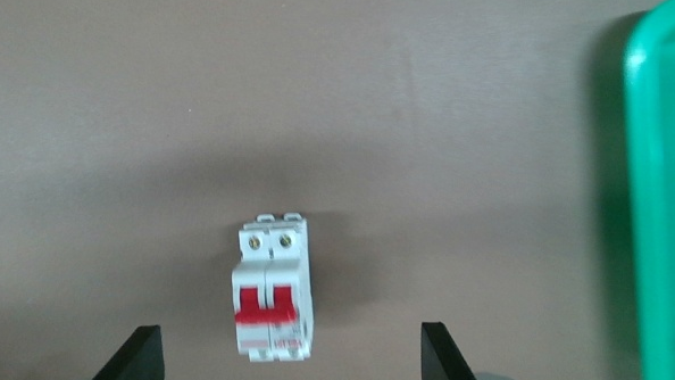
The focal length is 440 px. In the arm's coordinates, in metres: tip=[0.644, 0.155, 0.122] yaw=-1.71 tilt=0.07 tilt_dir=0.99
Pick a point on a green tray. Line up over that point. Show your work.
Green tray: pixel (652, 56)
Spot straight below the gripper: (313, 253)
Offset right in the picture ≈ 0.190 m
Offset up in the picture ≈ 0.112 m
Picture right, in the arm's axes = (cos(yaw), sin(yaw)) = (cos(-1.71), sin(-1.71)) = (-0.139, -0.990)
Picture up, in the arm's axes = (-sin(yaw), cos(yaw)) = (0.990, -0.139)
Move = offset right × picture right + offset up × picture up = 0.190 × (-0.139, -0.990) + 0.112 × (0.990, -0.139) = (0.084, -0.204) m
Goal = tip + move = (0.644, 0.155) + (0.084, -0.204) = (0.728, -0.049) m
Length of the move = √(0.084² + (-0.204)²) = 0.221 m
Lined up to begin with (within 0.02 m)? 0.221 ≥ 0.02, so no
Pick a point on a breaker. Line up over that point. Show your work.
Breaker: pixel (271, 277)
Spot straight below the gripper: (313, 253)
Offset right in the picture ≈ -0.019 m
Offset up in the picture ≈ -0.001 m
Picture right, in the arm's axes = (cos(yaw), sin(yaw)) = (cos(-1.71), sin(-1.71)) = (-0.139, -0.990)
Picture up, in the arm's axes = (-sin(yaw), cos(yaw)) = (0.990, -0.139)
Move = offset right × picture right + offset up × picture up = -0.019 × (-0.139, -0.990) + (-0.001) × (0.990, -0.139) = (0.002, 0.019) m
Goal = tip + move = (0.644, 0.155) + (0.002, 0.019) = (0.646, 0.174) m
Length of the move = √(0.002² + 0.019²) = 0.019 m
Lined up to begin with (within 0.02 m)? 0.019 < 0.02, so yes
